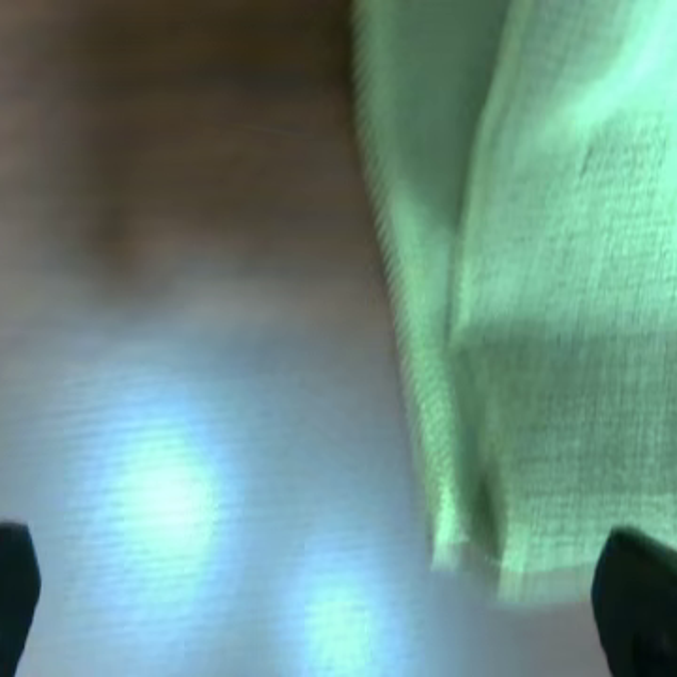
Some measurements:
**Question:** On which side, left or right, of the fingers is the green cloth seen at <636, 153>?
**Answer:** right

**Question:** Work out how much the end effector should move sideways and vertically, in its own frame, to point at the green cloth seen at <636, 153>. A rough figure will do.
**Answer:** 8 cm right and 5 cm up

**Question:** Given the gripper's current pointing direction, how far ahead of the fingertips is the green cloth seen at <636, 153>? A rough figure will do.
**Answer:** 9 cm

